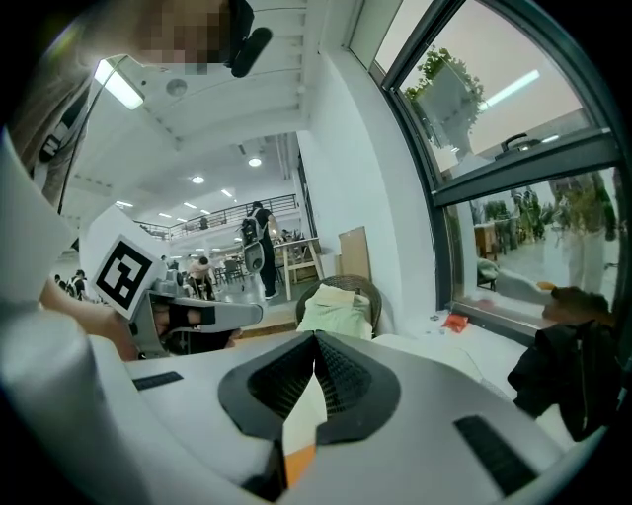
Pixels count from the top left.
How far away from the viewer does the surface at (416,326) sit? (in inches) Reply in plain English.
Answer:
Looks like 26.6 inches.
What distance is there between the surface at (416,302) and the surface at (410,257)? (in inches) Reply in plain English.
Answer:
Around 9.8 inches.
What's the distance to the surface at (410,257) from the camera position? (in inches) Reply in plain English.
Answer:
Somewhere near 26.7 inches.
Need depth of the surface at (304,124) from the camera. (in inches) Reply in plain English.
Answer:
67.5 inches from the camera.
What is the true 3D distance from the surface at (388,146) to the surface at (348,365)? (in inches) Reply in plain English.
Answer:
The distance is about 37.2 inches.
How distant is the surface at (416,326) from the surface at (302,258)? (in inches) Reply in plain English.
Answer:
It comes to 70.3 inches.
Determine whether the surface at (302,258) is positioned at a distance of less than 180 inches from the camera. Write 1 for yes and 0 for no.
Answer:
1
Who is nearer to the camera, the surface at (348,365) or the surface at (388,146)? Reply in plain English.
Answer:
I'd say the surface at (348,365).
